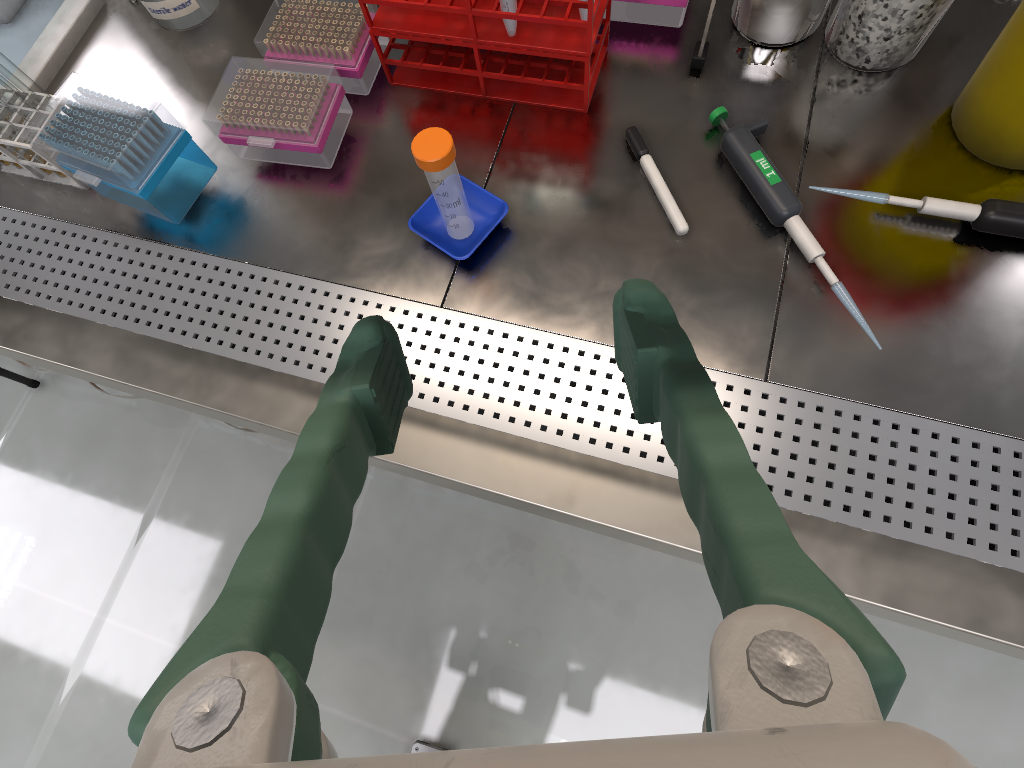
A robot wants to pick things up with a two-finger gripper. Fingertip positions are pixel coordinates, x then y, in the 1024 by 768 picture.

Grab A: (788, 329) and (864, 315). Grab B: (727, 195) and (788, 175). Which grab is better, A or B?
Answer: B

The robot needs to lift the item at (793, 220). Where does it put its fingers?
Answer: [[742, 220], [810, 203]]

